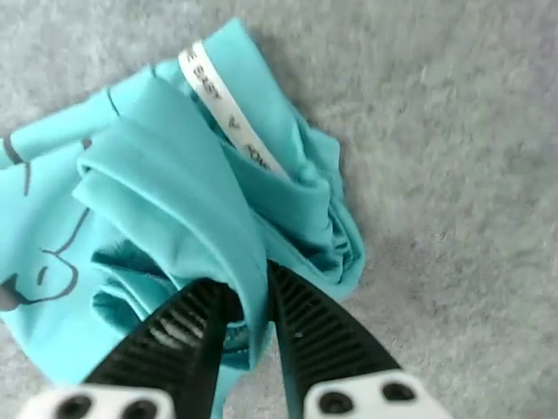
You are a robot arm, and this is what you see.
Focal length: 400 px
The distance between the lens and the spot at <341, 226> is 15.6 cm.
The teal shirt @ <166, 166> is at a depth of 11.3 cm.
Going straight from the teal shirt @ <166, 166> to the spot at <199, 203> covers 1.4 cm.
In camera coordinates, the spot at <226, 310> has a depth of 11.4 cm.
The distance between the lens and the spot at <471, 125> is 16.3 cm.
